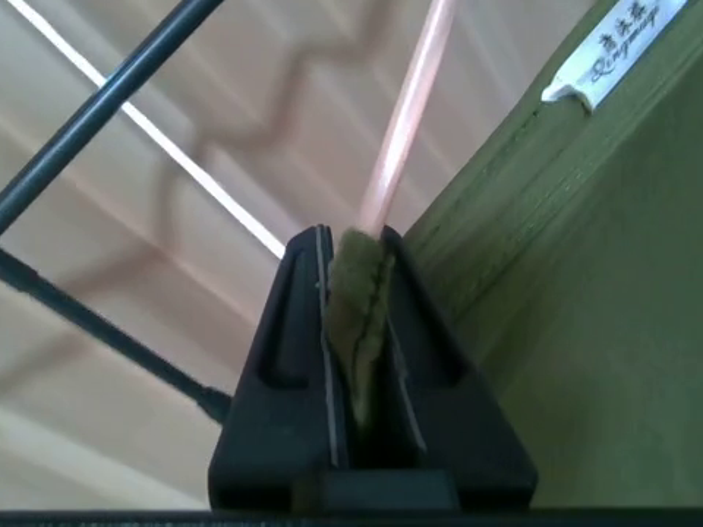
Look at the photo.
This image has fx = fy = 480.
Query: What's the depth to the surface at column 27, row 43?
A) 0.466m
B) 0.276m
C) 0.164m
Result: A
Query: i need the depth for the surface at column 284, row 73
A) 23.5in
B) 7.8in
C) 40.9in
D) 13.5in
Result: A
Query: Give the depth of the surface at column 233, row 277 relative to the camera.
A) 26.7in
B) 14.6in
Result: A
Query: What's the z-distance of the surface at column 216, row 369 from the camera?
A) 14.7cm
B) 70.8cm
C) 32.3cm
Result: B
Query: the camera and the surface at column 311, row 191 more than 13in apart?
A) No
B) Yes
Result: B
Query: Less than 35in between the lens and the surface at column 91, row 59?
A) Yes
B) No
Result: A
